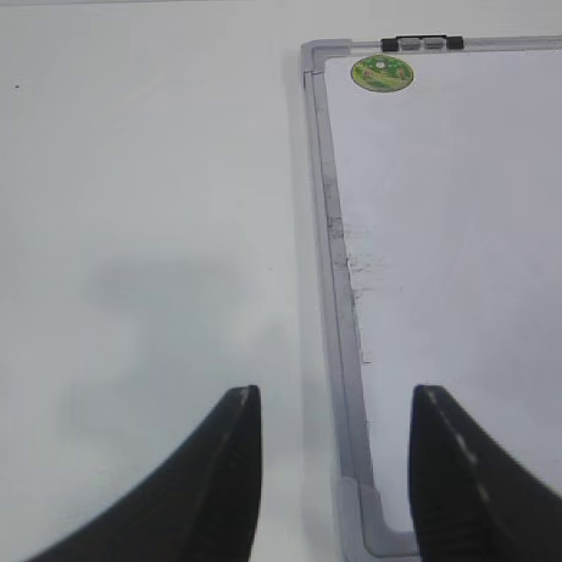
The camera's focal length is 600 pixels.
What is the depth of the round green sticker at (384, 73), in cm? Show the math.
Actual size ≈ 5.0 cm
Endpoints: (351, 73), (412, 73)
Apparent size = 412 − 351 = 61 px
Distance from the camera = focal length × actual size ÷ apparent size = 600 × 5.0 ÷ 61 = 49.2 cm
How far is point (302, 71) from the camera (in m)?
0.491
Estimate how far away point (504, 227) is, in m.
0.392
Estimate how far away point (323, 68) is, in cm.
49.4
